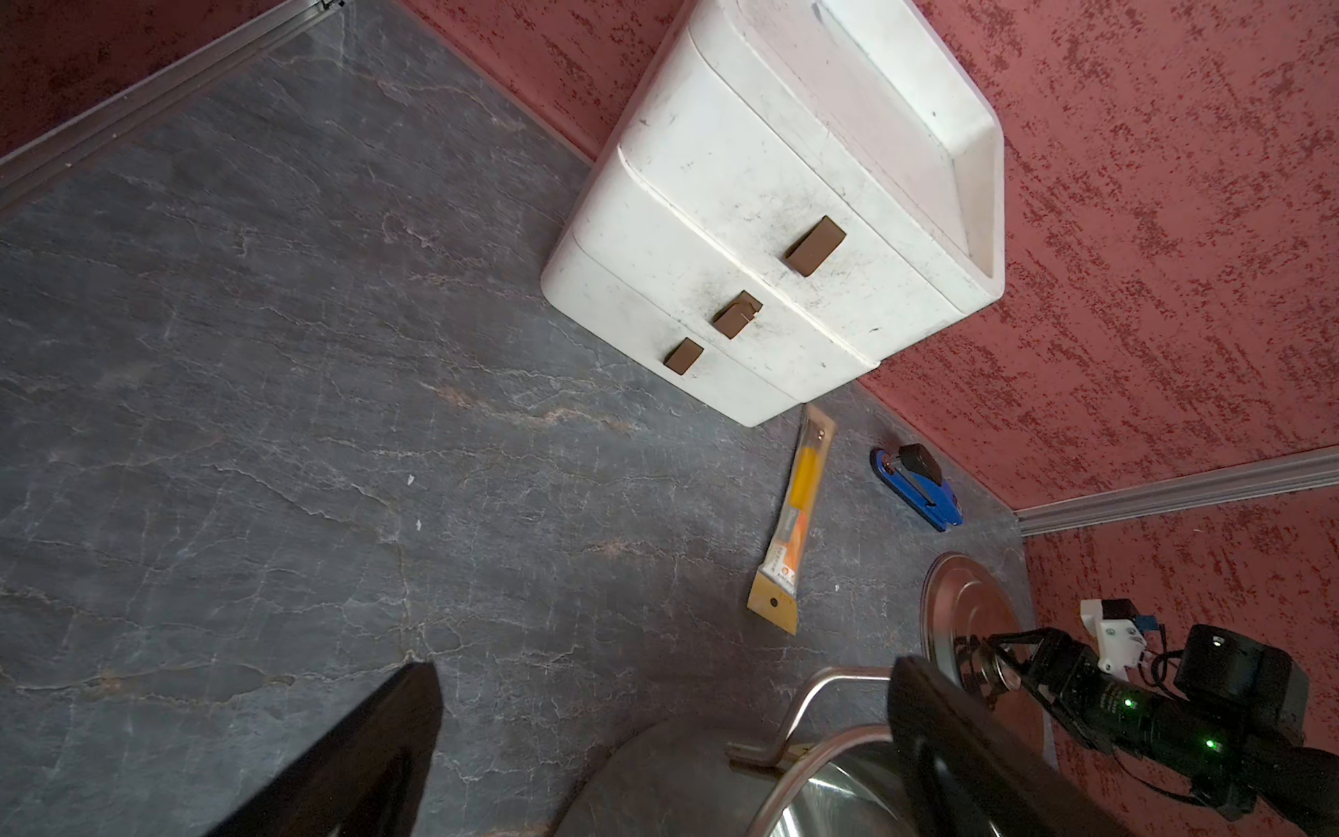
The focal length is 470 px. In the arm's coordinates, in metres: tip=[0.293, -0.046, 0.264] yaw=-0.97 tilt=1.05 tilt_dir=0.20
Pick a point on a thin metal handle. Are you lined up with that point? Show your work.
Thin metal handle: pixel (764, 757)
Going straight down, the gripper lands at: (431, 668)
Gap right in the picture ~ 0.136 m
Gap up in the picture ~ -0.037 m
Picture right, in the arm's axes = (cos(yaw), sin(yaw)) = (cos(-0.97), sin(-0.97)) = (0.565, -0.825)
Picture up, in the arm's axes = (-sin(yaw), cos(yaw)) = (0.825, 0.565)
Move = gap right * picture right + gap up * picture up = 0.136 * (0.565, -0.825) + (-0.037) * (0.825, 0.565) = (0.046, -0.133) m
New position = tip + move = (0.293, -0.046) + (0.046, -0.133) = (0.339, -0.179) m
Length of the move = sqrt(0.046**2 + (-0.133)**2) = 0.141 m
Lined up (within 0.02 m)? 0.141 >= 0.02, so no
